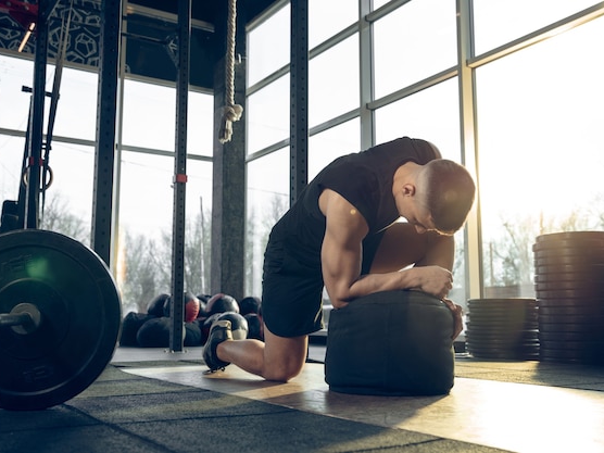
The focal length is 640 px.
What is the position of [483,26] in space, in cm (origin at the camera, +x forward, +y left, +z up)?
(497, -140, 154)

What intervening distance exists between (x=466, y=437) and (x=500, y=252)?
3.61 metres

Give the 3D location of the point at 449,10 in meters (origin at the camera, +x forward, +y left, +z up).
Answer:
(5.26, -1.20, 1.76)

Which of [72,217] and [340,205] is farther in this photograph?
[72,217]

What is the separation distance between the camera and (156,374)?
274 cm

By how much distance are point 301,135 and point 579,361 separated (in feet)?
6.50

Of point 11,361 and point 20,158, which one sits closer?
point 11,361

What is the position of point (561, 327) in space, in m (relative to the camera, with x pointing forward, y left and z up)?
(3.62, -1.45, -0.56)

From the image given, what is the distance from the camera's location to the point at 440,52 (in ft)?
17.4

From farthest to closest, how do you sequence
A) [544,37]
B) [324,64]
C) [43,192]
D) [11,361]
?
[324,64]
[544,37]
[43,192]
[11,361]

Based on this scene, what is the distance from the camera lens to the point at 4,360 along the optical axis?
1583 millimetres

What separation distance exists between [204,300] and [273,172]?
1933 mm

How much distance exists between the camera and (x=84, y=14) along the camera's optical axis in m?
7.64

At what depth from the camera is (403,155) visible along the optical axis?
1.99m

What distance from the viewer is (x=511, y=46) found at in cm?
467

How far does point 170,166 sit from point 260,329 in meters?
3.40

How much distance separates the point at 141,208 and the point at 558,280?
5.31 m

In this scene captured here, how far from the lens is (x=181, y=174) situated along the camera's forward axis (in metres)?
4.04

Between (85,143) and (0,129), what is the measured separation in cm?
90

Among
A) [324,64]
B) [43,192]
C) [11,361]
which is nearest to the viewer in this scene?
[11,361]

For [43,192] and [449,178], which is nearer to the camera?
[449,178]

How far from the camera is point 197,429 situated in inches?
54.7

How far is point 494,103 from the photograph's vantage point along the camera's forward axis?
4.87 m
